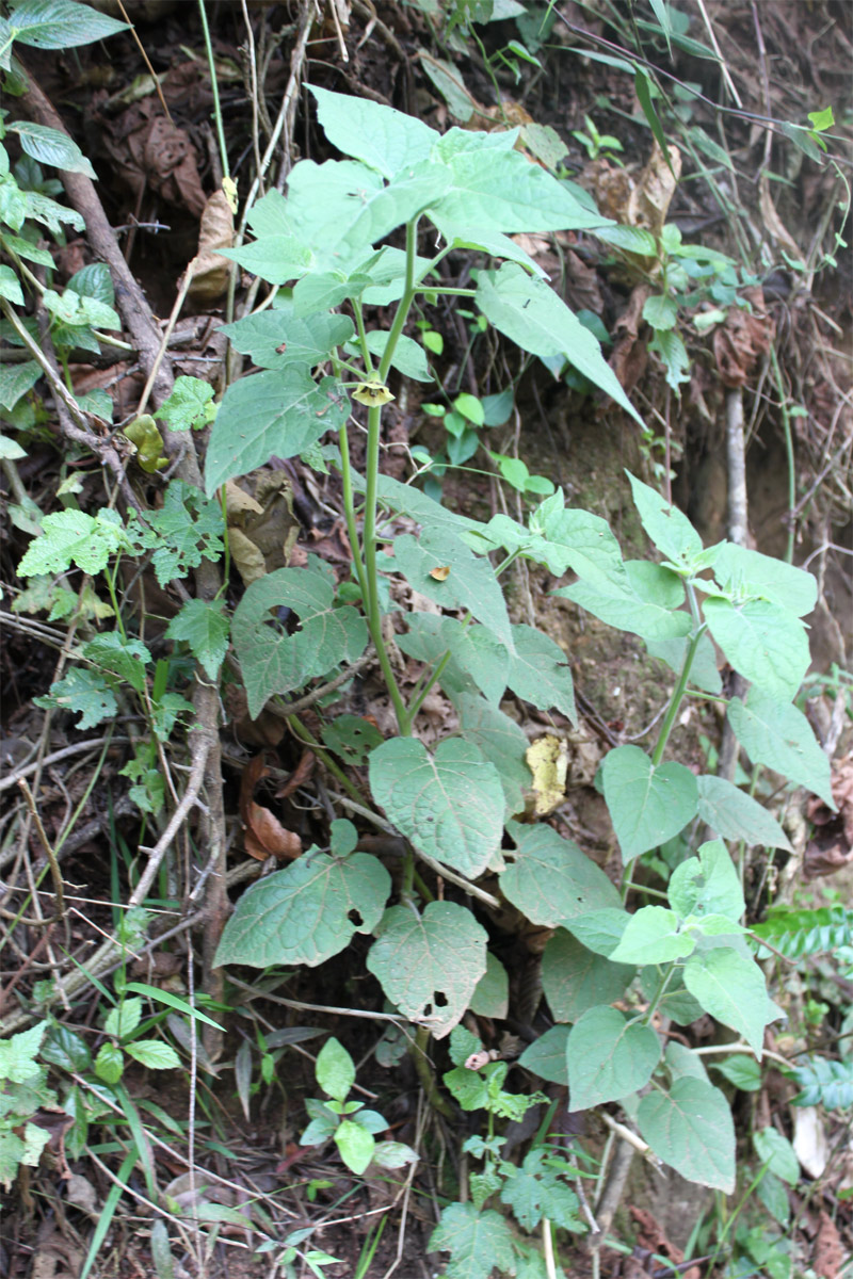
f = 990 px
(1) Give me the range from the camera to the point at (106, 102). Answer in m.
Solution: 0.855 m.
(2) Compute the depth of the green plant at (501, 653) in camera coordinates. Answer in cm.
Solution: 70.1 cm.
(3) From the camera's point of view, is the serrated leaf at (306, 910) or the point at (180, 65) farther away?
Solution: The point at (180, 65).
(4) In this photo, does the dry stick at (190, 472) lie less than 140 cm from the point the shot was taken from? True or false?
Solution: True.
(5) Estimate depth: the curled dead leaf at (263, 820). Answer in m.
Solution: 0.737 m.
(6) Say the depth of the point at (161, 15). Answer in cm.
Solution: 86.5 cm.
